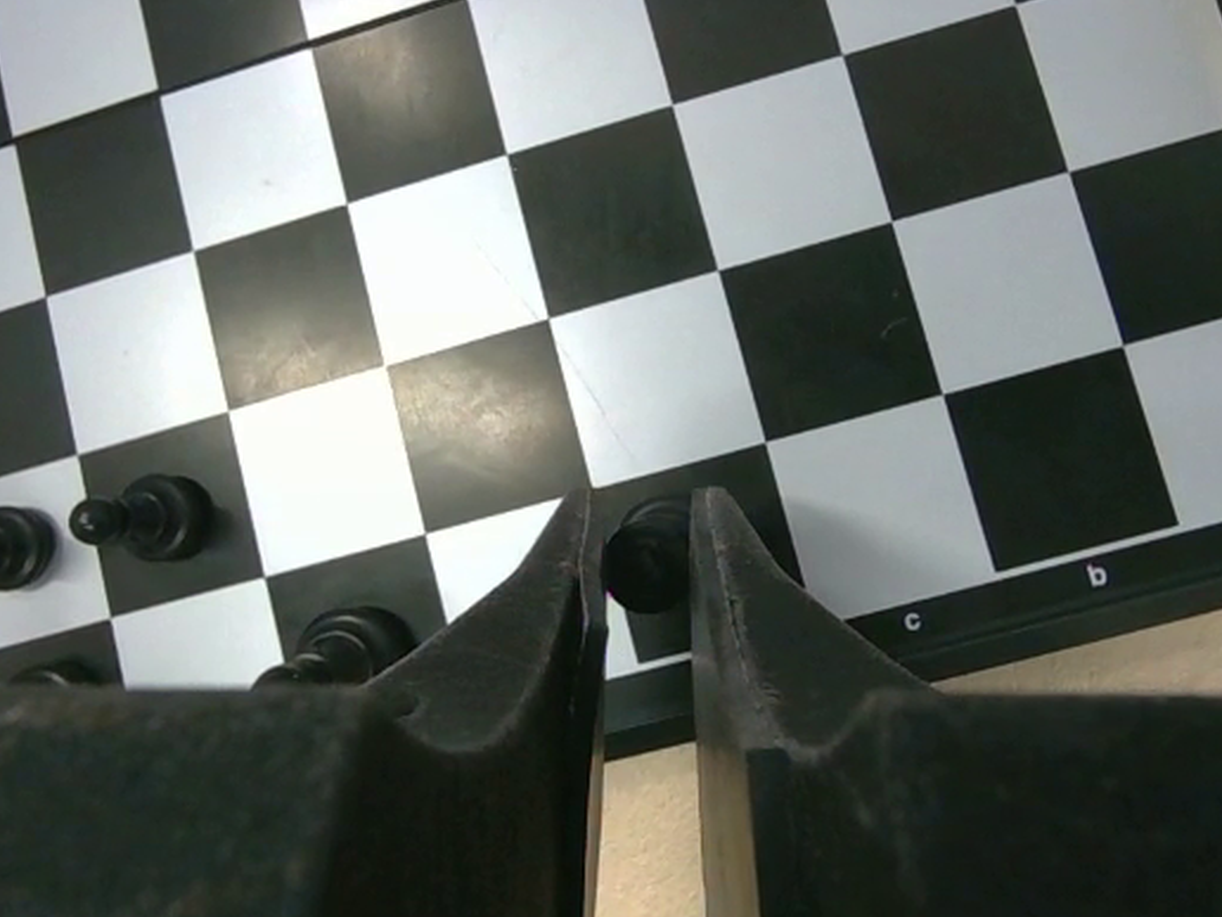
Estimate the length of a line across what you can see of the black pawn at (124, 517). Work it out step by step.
Physical span ≈ 2.4 cm
Edge pixels: (69, 517), (209, 517)
Span in the image = 209 - 69 = 140 px
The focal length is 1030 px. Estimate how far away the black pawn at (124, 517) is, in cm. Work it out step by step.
Depth = focal length · physical span / span in the image = 1030 · 2.4 / 140 = 17.7 cm
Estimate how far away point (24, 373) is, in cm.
19.6
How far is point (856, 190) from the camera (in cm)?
18.1
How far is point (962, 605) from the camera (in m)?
0.174
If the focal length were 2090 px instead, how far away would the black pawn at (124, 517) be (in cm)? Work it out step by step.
Depth = focal length · physical span / span in the image = 2090 · 2.4 / 140 = 35.8 cm
